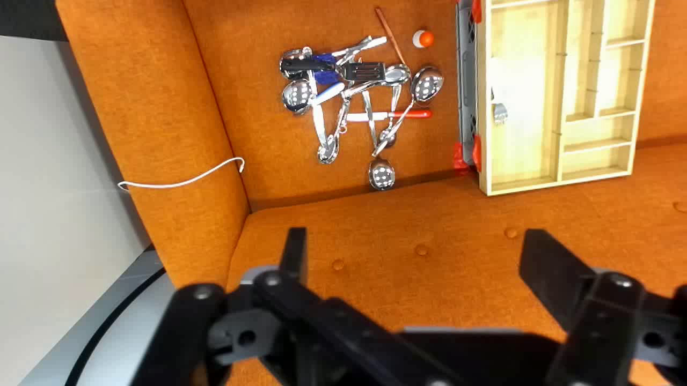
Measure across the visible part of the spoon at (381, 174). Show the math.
True size ~ 7.9 cm
Edge pixels: (381, 158), (381, 190)
Size in the image = 190 - 158 = 32 px
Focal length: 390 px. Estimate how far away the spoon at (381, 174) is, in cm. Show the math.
Depth = focal length * true size / size in the image = 390 * 7.9 / 32 = 96.3 cm
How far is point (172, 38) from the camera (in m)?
0.750
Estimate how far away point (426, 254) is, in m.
0.754
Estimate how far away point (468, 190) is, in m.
0.909
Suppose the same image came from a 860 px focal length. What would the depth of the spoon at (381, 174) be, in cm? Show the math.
Depth = focal length * true size / size in the image = 860 * 7.9 / 32 = 212.3 cm
